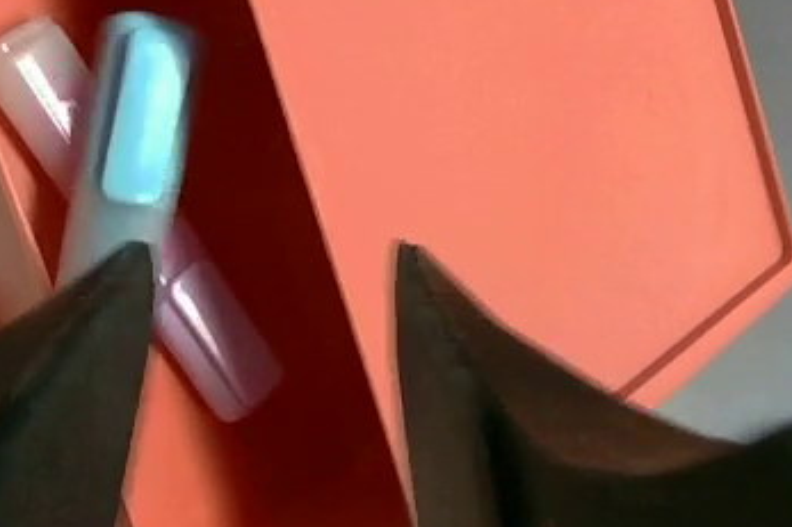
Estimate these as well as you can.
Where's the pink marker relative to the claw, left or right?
left
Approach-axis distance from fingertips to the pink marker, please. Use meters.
0.072
